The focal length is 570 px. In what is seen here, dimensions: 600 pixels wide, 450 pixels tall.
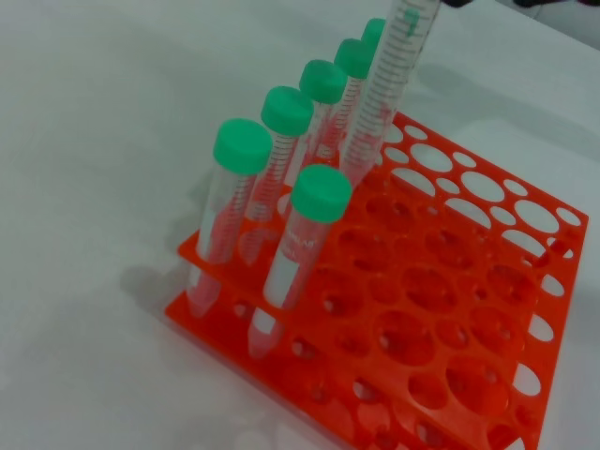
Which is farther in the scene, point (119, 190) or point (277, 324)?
point (119, 190)

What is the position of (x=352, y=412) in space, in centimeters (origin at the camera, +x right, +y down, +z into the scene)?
(2.7, 8.4, 26.1)

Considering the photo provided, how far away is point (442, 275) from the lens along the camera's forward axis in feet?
0.934

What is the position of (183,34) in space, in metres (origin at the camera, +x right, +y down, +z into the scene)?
(-0.093, -0.162, 0.483)

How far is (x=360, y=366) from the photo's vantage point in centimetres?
22.6

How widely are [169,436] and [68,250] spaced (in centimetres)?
11.1

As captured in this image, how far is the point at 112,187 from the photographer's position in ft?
1.092

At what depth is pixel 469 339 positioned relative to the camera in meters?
0.256

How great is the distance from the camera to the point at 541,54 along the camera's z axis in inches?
27.50

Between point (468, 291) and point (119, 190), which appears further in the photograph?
point (119, 190)

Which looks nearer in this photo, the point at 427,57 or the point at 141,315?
the point at 141,315

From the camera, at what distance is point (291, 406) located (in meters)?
0.265

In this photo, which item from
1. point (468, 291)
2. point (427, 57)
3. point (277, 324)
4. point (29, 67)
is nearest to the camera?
point (277, 324)

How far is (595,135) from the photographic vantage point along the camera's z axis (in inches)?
22.93

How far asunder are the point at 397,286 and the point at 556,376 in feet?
0.447

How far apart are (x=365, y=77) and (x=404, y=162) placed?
0.085m

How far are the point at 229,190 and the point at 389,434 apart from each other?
0.133m

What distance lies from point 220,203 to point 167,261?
0.314 ft

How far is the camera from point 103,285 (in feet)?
0.932

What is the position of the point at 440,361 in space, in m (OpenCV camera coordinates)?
(0.061, 0.056, 0.238)

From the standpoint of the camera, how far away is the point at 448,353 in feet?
0.795

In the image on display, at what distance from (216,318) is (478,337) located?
0.418 ft

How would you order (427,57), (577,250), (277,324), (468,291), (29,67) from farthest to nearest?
(427,57), (29,67), (577,250), (468,291), (277,324)
